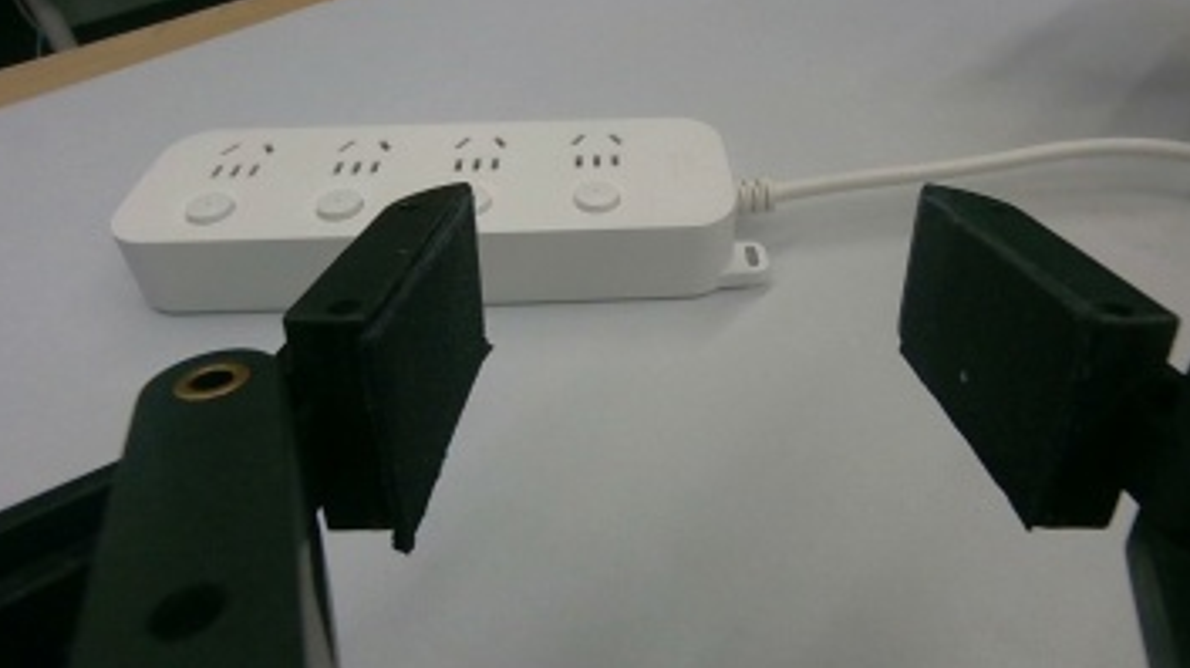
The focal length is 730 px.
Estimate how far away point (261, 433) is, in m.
0.065
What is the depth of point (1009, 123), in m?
0.337
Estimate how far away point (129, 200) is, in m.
0.241
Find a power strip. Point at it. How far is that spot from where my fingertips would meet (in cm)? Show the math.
Where the fingertips would meet: at (676, 238), depth ≈ 10.8 cm
Power strip: at (605, 197), depth ≈ 24.2 cm
Ahead = object depth − fingertip depth = 24.2 − 10.8 = 13.4 cm
Right of the fingertips ≈ -1.8 cm
Down from the fingertips ≈ -1.9 cm
Distance = √(ahead² + right² + down²) = √(13.4² + (-1.8)² + (-1.9)²) = 13.7 cm
